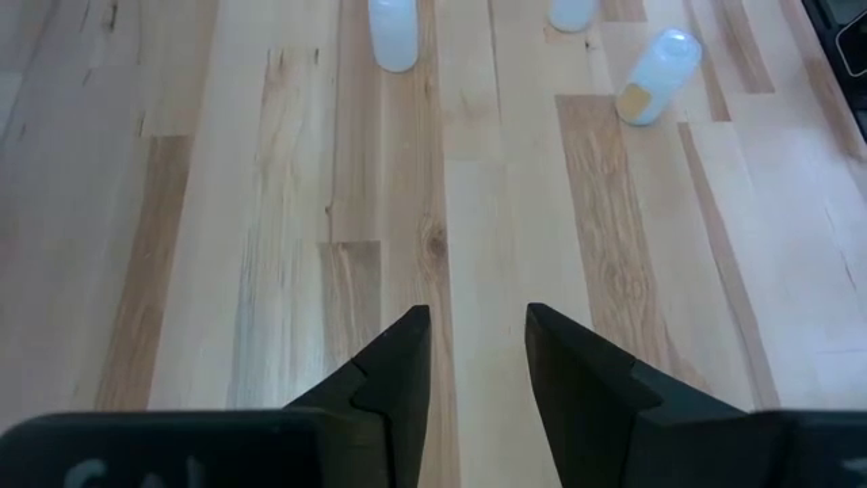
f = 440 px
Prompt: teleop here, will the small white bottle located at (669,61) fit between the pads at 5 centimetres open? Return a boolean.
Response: True

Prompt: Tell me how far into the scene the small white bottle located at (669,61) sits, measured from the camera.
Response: 10.9 inches.

